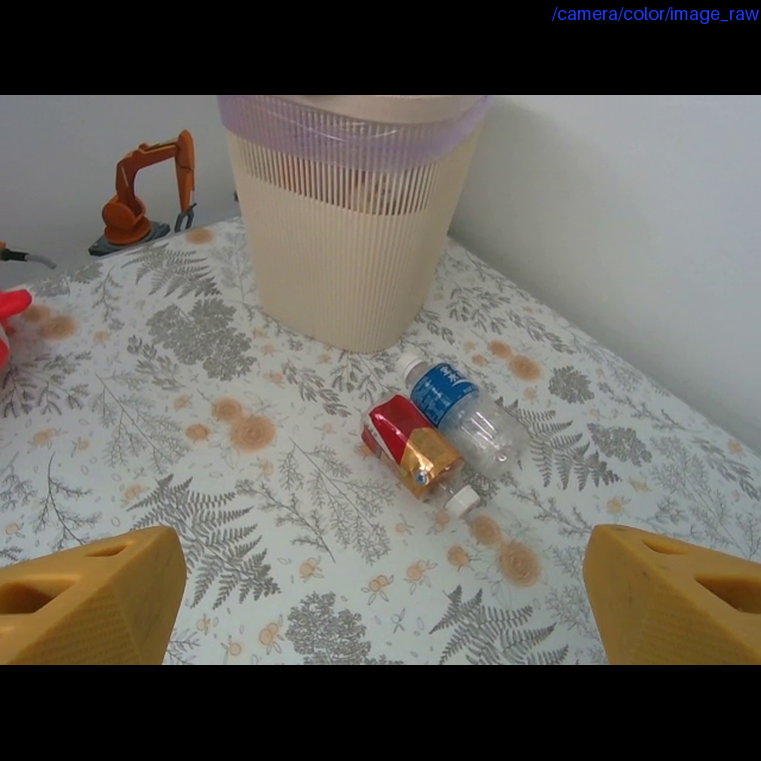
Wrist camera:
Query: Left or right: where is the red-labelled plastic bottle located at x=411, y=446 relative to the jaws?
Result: right
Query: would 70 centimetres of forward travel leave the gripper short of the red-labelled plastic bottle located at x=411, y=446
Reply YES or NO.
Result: NO
